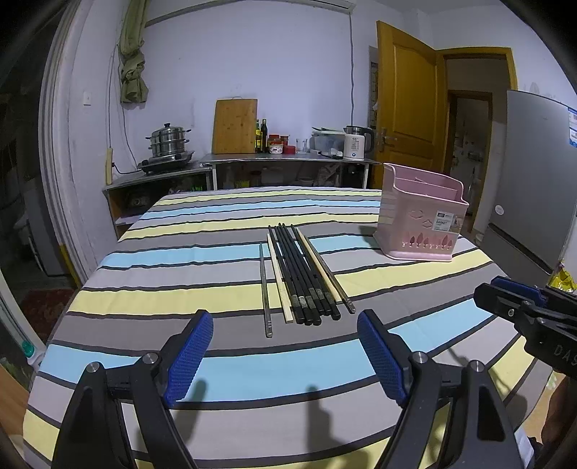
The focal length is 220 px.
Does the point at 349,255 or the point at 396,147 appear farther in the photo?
the point at 396,147

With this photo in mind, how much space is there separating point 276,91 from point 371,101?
85.8 cm

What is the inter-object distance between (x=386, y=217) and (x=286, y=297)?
0.217 meters

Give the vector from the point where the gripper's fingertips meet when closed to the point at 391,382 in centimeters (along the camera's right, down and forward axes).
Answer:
(4.0, 1.4, -6.5)

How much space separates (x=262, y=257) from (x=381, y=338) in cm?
25.0

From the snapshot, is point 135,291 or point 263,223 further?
point 263,223

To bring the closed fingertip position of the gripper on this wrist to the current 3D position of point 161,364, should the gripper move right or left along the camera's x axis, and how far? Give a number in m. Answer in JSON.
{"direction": "left", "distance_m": 0.046}

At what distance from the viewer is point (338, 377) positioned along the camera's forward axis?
162 mm

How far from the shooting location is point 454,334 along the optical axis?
184 mm

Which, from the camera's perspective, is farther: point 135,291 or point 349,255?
point 349,255

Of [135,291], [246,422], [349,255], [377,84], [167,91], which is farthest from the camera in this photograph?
[377,84]

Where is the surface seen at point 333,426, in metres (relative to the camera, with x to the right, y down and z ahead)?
(0.035, 0.129, 0.123)

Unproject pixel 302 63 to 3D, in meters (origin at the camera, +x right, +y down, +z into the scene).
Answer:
(0.132, -1.479, 1.268)

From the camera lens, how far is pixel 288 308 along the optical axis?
9.17 inches

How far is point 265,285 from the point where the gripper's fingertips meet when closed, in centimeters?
13.8

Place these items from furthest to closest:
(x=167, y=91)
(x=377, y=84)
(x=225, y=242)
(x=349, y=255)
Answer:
(x=377, y=84) > (x=167, y=91) > (x=225, y=242) > (x=349, y=255)

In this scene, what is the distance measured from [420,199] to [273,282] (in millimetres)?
241

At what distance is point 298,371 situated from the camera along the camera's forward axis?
0.168m

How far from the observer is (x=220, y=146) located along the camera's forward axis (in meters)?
1.455

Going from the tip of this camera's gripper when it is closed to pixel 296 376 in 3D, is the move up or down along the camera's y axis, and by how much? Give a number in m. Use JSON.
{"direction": "down", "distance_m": 0.069}

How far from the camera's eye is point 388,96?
3.931ft

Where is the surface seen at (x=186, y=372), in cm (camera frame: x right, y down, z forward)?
(-4.0, 4.9, 7.4)

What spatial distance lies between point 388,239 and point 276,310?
0.708 ft

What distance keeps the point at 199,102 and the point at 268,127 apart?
575 millimetres

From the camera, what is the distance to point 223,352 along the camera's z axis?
0.597ft

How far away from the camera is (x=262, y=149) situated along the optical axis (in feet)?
5.013

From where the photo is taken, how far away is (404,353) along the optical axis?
0.071m
